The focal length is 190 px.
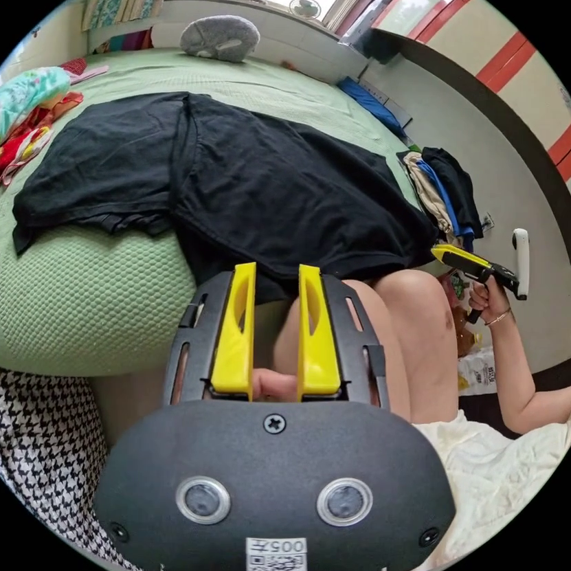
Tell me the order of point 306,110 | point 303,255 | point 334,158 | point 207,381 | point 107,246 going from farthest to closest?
point 306,110 > point 334,158 > point 303,255 > point 107,246 > point 207,381

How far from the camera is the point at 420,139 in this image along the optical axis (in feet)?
3.38

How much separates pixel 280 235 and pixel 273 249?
0.03 m

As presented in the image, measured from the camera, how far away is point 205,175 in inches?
9.00

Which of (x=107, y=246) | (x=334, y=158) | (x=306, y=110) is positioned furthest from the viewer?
(x=306, y=110)

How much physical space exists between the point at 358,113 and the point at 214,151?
3.849ft

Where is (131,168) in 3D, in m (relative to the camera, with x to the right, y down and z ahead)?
(-0.218, -0.166, 0.188)

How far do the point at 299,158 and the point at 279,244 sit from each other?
211 mm

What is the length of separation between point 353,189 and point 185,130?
1.153ft

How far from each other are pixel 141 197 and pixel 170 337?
7.19 inches

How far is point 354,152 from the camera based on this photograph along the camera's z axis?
437mm

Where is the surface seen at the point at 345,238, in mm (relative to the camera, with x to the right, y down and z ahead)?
(103, -79, 316)

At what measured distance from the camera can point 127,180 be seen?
18.2cm

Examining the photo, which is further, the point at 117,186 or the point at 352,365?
the point at 117,186

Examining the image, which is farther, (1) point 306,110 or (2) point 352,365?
(1) point 306,110

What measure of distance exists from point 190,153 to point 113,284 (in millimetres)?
213

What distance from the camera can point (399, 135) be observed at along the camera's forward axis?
3.548 feet

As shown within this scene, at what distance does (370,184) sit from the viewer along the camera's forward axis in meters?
0.37

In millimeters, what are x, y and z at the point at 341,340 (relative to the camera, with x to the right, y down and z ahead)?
(24, 24, 80)

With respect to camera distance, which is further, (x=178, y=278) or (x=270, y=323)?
(x=270, y=323)

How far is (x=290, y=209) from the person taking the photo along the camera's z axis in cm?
28.8

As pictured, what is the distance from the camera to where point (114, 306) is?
165mm

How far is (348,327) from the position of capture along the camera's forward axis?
85 millimetres
